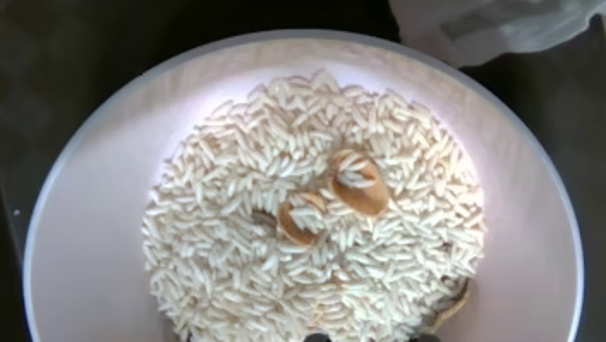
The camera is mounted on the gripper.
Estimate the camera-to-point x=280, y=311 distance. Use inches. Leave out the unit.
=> 5.9
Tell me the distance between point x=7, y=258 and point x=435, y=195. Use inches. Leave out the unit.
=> 5.0
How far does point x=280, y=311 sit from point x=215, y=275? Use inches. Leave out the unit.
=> 0.8
